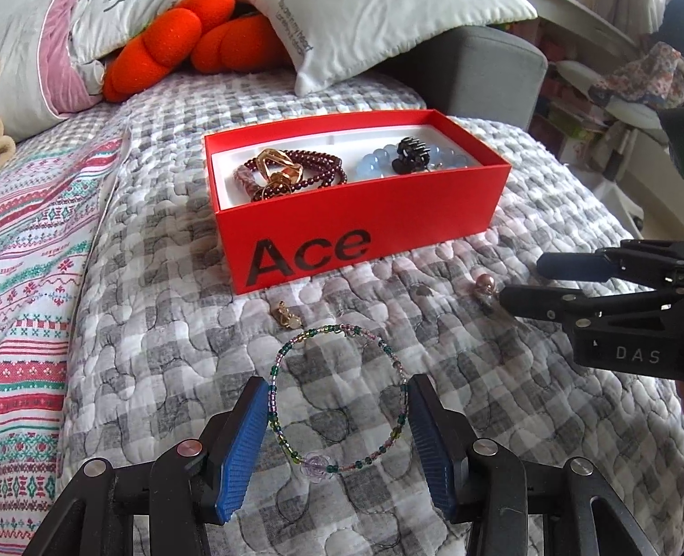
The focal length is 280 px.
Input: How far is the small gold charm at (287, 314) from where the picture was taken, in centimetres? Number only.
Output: 17.1
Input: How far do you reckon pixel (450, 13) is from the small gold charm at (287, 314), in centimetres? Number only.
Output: 46.9
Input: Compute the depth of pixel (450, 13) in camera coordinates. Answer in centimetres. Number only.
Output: 34.6
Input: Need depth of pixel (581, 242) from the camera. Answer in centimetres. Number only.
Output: 23.4
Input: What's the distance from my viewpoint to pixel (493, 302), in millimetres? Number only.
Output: 187
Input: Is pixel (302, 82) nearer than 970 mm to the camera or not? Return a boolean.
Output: true
